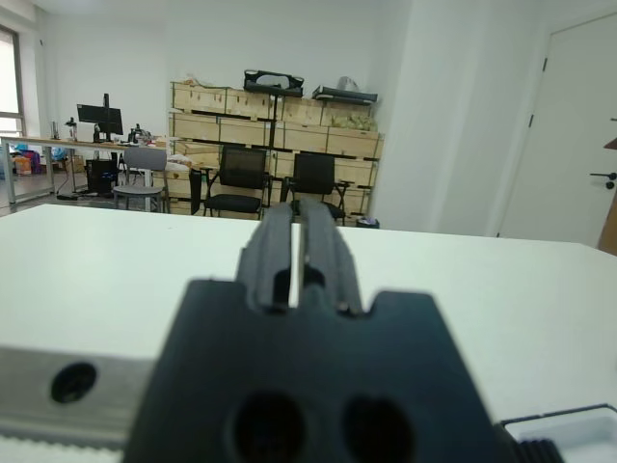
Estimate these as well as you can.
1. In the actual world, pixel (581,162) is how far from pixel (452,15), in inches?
57 inches
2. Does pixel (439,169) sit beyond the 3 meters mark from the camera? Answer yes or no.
no
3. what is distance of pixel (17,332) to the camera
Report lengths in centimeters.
24 centimeters
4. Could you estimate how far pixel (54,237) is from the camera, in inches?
18 inches
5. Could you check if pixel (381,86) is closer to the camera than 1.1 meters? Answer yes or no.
no
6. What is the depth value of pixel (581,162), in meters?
1.83 meters
